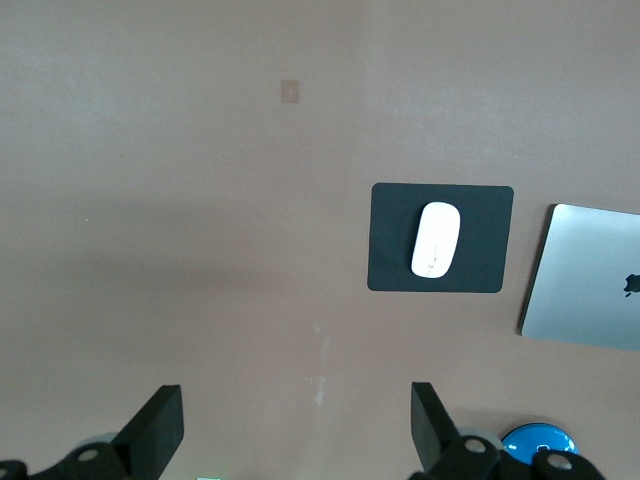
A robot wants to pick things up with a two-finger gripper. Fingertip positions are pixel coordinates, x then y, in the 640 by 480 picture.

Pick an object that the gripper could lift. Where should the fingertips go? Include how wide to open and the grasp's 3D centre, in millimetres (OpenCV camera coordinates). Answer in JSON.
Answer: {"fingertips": [[407, 235], [459, 243]], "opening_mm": 79, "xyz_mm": [163, -7, 571]}

